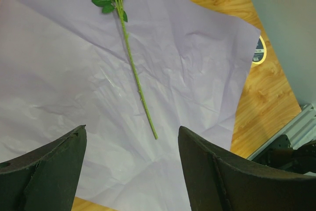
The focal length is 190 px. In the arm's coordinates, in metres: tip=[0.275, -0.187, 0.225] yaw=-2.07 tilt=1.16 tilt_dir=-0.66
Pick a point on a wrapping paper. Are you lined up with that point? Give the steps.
Wrapping paper: at (53, 88)
Spot straight below the gripper: (89, 142)
Error right in the picture: about -0.069 m
Error up in the picture: about 0.091 m
Picture right, in the arm's axes = (cos(yaw), sin(yaw)) = (cos(-2.07), sin(-2.07)) = (-0.479, -0.878)
Picture up, in the arm's axes = (-sin(yaw), cos(yaw)) = (0.878, -0.479)
Move = error right * picture right + error up * picture up = -0.069 * (-0.479, -0.878) + 0.091 * (0.878, -0.479) = (0.113, 0.017) m
Goal = tip + move = (0.275, -0.187) + (0.113, 0.017) = (0.388, -0.170) m
Distance to move = sqrt(0.113^2 + 0.017^2) = 0.114 m
Lined up (within 0.02 m)? 0.114 >= 0.02, so no
